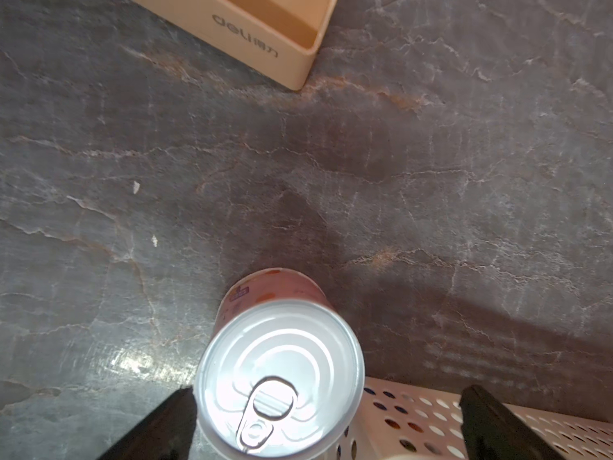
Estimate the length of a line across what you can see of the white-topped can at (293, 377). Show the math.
True span ≈ 7.4 cm
Endpoints: (207, 347), (360, 400)
Span in the image = √((360 − 207)² + (400 − 347)²) = 162 px
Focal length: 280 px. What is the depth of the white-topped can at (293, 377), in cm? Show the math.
Depth = focal length × true span / span in the image = 280 × 7.4 / 162 = 12.8 cm
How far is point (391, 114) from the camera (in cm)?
18.5
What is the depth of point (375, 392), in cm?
17.7
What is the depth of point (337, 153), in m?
0.179
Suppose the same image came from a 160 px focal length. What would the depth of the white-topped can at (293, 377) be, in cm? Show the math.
Depth = focal length × true span / span in the image = 160 × 7.4 / 162 = 7.3 cm
